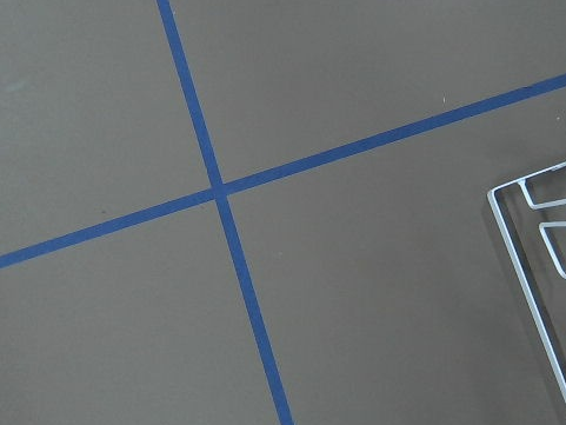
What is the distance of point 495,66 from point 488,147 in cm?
6.8

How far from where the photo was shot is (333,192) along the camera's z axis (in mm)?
445

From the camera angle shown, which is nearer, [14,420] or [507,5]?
[507,5]

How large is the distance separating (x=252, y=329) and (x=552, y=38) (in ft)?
1.121

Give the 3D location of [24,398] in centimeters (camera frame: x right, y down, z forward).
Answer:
(-21.0, 15.1, 46.5)

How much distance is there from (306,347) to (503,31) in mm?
305

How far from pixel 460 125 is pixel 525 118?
0.052m

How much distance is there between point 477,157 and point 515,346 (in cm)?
15.2

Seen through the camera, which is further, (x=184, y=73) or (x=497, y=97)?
(x=184, y=73)

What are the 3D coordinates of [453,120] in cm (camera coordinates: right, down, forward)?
(14.0, -7.5, 43.6)

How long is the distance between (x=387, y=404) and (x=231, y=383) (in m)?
0.125

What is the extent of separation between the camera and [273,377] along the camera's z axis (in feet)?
1.448

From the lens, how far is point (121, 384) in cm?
45.6

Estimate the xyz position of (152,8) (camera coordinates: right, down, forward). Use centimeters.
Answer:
(-11.3, -17.6, 47.4)

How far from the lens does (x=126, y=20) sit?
1.561ft

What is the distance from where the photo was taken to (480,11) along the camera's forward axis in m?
0.438

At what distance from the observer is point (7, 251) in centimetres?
47.6

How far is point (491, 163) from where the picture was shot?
430mm

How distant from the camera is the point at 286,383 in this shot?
0.440 m

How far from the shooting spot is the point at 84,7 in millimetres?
481

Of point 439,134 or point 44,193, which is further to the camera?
point 44,193
